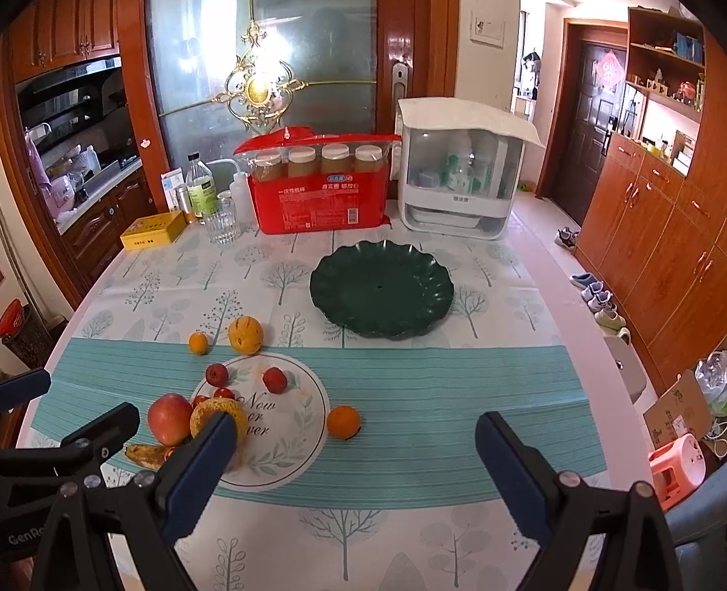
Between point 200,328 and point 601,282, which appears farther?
point 601,282

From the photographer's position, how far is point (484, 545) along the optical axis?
0.230 meters

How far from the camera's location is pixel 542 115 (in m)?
2.349

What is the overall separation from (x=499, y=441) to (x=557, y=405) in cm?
36.8

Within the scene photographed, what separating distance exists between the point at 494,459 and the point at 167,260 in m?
0.739

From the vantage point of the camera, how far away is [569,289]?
1.797 feet

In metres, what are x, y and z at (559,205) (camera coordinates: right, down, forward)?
(2.042, -0.988, 2.650)

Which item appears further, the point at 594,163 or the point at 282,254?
the point at 594,163

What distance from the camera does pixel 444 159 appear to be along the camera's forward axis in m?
0.568

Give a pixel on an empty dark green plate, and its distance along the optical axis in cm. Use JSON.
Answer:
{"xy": [382, 295], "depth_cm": 50.6}

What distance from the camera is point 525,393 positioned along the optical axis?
37.5 centimetres

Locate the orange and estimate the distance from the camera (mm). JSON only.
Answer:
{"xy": [343, 422], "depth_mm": 321}

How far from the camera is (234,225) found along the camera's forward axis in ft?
2.167

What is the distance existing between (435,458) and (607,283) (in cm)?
202.4

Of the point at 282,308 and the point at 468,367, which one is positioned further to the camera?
the point at 282,308

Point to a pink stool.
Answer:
[676,471]

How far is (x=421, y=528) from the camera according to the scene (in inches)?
9.91

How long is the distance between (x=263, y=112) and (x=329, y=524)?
84.3 centimetres

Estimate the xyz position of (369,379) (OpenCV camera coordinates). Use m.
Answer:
(0.009, 0.111, 0.398)

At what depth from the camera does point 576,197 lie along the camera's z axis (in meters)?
2.365
